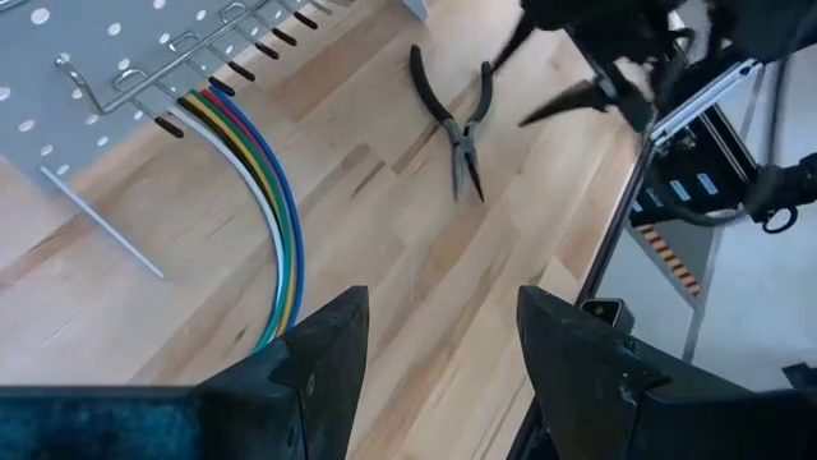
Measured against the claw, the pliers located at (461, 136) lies right.
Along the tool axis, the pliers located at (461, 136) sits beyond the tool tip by 30.0 cm.
